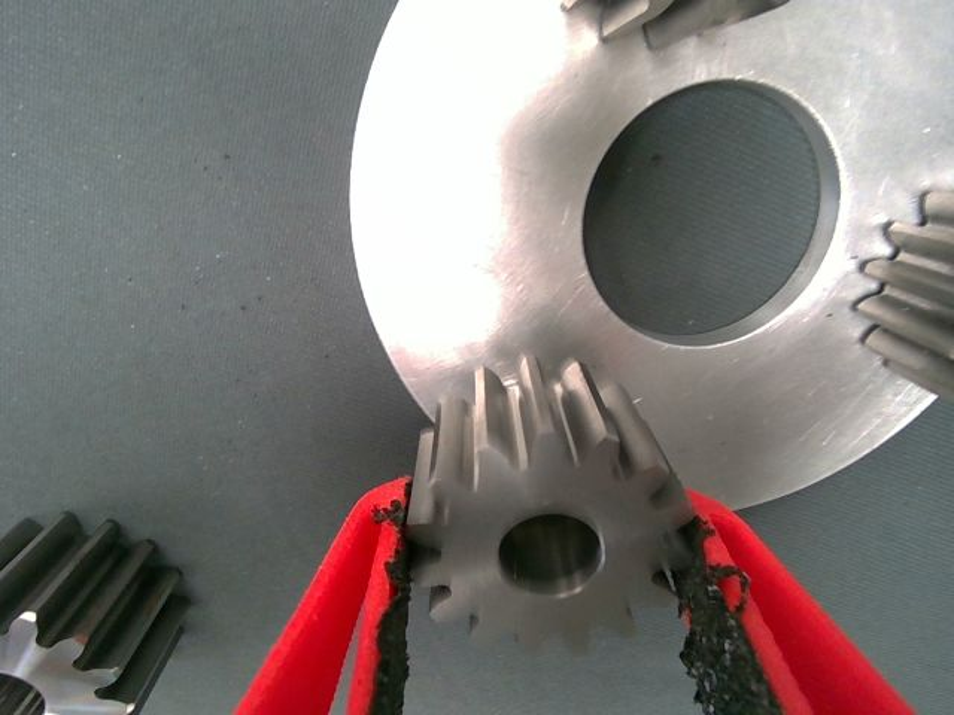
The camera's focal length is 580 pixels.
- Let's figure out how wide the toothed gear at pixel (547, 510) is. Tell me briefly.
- About 0.039 m.
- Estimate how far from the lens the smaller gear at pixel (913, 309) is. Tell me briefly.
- About 0.114 m.
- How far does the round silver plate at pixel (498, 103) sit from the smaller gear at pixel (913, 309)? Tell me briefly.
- That's roughly 0.090 m.
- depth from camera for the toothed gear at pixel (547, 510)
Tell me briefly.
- I'd estimate 0.079 m.
